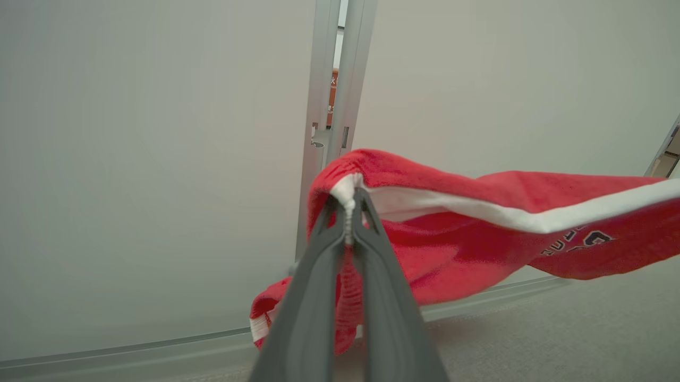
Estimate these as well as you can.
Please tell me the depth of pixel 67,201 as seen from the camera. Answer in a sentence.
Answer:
From where the picture was taken, pixel 67,201 is about 329 mm away.
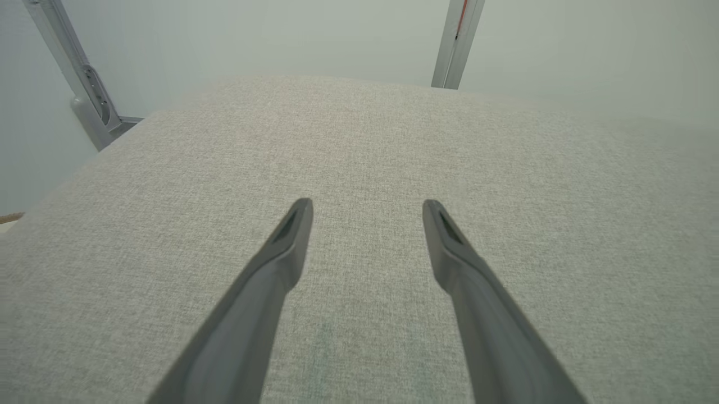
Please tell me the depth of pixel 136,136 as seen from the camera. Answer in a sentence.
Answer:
From where the picture was taken, pixel 136,136 is about 292 mm away.
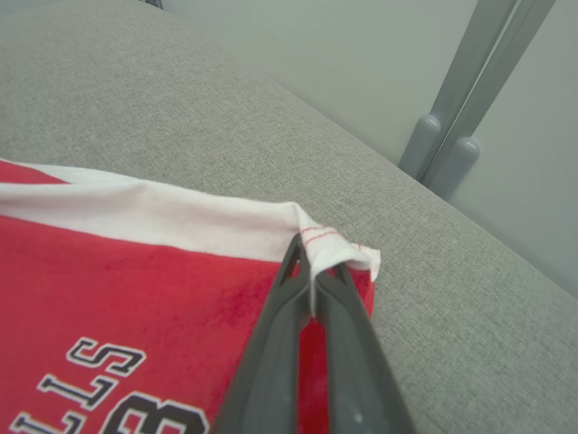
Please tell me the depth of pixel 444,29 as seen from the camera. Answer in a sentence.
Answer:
From where the picture was taken, pixel 444,29 is about 346 mm away.
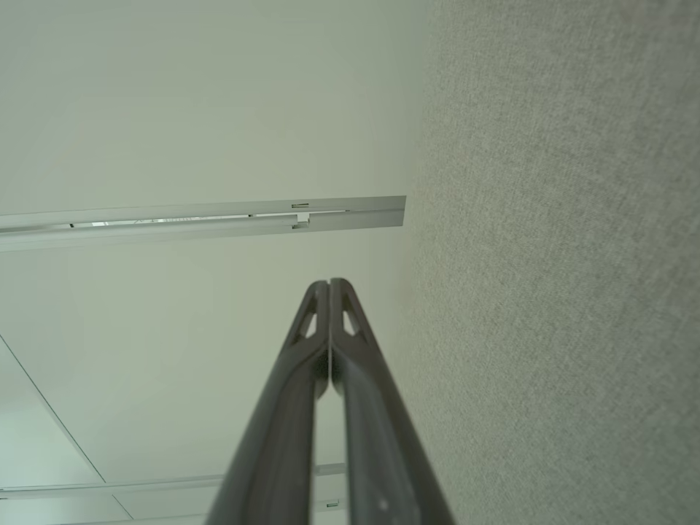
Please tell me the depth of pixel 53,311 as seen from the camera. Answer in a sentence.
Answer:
From where the picture was taken, pixel 53,311 is about 780 mm away.
